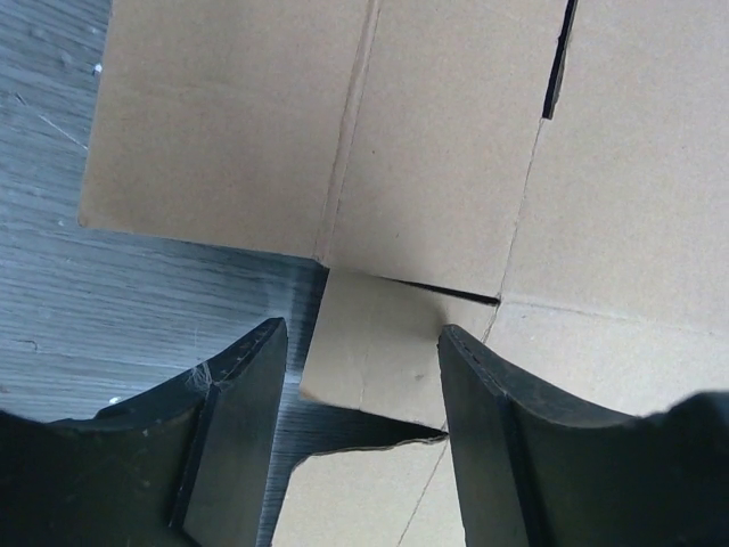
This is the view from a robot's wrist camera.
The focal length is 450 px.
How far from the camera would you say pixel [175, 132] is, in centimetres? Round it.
~12 cm.
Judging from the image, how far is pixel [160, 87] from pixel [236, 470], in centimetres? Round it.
~10 cm.
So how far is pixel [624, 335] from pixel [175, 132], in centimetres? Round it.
~17 cm.
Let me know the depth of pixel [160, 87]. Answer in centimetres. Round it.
~11 cm.
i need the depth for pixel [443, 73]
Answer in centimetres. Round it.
~13 cm.
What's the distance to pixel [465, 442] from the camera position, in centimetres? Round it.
~11 cm.
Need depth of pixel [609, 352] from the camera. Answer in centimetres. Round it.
~17 cm.
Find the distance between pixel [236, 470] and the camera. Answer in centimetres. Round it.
~9 cm.
